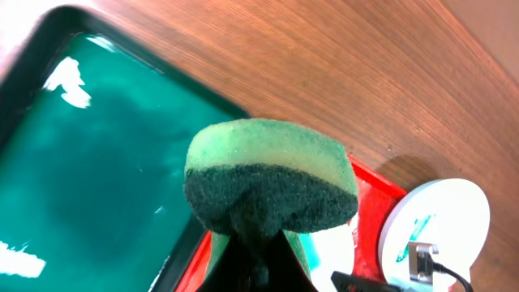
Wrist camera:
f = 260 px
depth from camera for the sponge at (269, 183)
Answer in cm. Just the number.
7.4
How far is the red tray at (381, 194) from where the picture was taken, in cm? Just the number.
36.2
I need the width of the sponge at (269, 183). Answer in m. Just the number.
0.052
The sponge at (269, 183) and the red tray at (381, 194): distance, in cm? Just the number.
33.7
